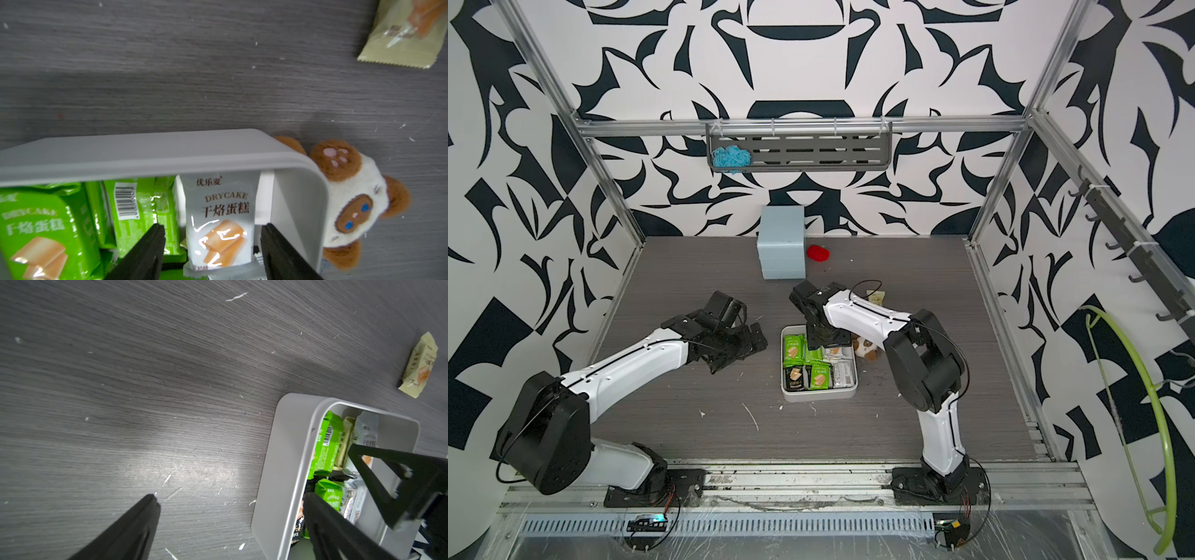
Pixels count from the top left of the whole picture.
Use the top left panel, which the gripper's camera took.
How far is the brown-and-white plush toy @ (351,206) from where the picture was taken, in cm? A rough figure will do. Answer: 11 centimeters
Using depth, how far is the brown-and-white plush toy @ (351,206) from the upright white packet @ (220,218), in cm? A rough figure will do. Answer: 9 centimeters
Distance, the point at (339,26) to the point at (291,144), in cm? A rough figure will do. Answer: 8 centimeters
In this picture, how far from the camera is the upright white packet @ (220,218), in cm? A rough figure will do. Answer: 10 centimeters
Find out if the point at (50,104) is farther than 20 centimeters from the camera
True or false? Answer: false
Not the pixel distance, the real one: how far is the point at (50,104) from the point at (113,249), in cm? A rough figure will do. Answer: 10 centimeters
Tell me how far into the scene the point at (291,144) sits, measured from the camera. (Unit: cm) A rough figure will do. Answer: 12 centimeters
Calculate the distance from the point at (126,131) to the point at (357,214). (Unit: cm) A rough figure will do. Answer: 17 centimeters
